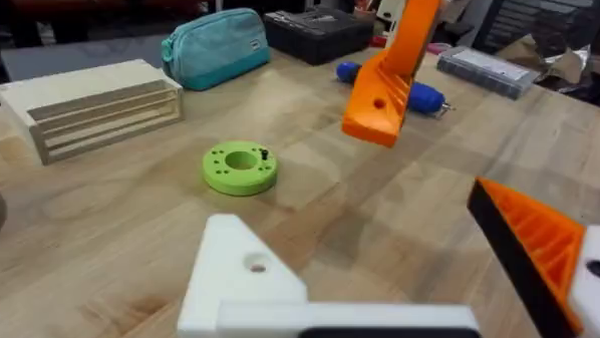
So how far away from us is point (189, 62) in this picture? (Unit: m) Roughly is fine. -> about 0.58 metres
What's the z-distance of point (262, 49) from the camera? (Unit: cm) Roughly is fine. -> about 72 centimetres
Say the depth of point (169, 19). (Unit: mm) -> about 1550 millimetres
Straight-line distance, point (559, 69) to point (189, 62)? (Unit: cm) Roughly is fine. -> about 151 centimetres
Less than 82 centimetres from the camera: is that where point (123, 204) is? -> yes
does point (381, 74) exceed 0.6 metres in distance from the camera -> no
